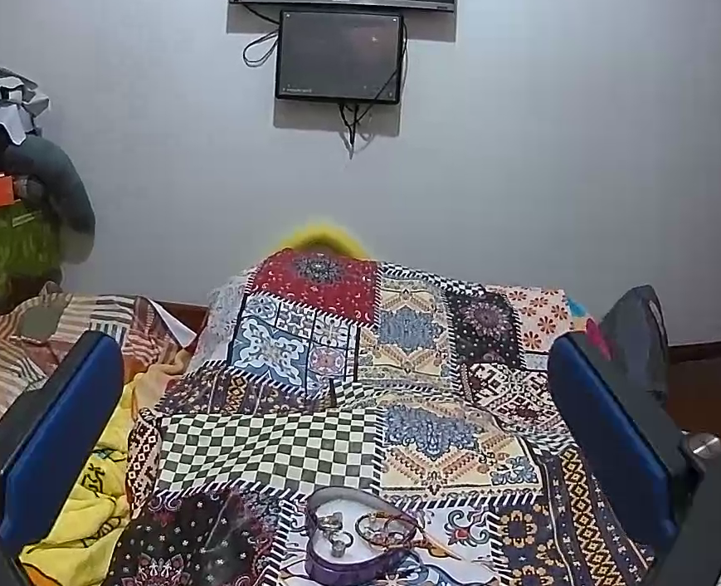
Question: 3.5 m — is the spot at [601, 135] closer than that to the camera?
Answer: Yes.

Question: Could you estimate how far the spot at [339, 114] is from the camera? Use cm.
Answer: 159.7

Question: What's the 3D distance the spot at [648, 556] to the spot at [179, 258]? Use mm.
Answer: 1719

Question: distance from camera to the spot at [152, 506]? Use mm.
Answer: 480

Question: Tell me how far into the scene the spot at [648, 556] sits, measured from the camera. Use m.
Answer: 0.382

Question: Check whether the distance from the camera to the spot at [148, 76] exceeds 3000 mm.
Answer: No.

